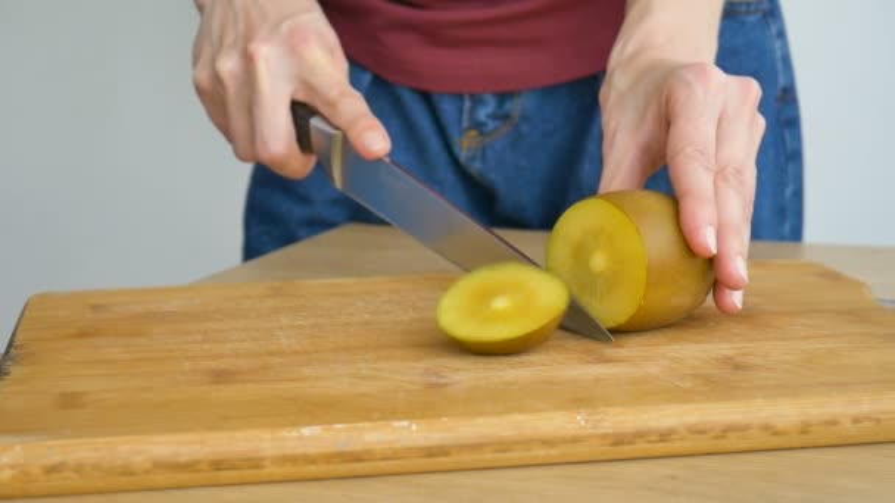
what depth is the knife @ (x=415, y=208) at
The camera is 76.5 centimeters from the knife @ (x=415, y=208).
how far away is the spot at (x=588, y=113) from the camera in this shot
90.8 centimeters.
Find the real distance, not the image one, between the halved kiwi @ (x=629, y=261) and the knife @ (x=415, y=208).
Roughly 10.4 centimeters in a straight line.
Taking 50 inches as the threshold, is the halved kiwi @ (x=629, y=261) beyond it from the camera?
No
